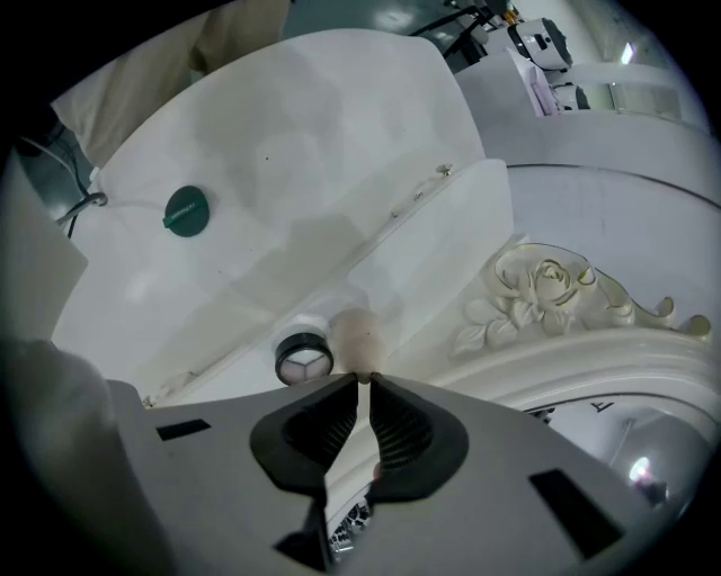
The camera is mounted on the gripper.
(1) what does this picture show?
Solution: A fisheye view of a gripper working over a white, ornately trimmed dressing table with a few small round items on it.
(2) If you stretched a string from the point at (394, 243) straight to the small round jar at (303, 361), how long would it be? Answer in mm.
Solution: 129 mm
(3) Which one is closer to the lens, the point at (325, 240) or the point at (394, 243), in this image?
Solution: the point at (394, 243)
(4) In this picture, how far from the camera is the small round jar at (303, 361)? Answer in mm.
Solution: 131 mm
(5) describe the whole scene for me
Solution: A wrist or hand-held gripper with black ribbed fingers is reaching over a white vanity-style surface with a raised ledge. A dark green round item lies on the surface, and a black-rimmed round compact with a divided pale interior is near the fingertips. Ornate carved rose trim and part of a mirror are on the right, with white equipment in the background.
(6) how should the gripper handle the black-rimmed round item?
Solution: Grip it gently by its outer rim and keep the fingers off the divided pale interior.
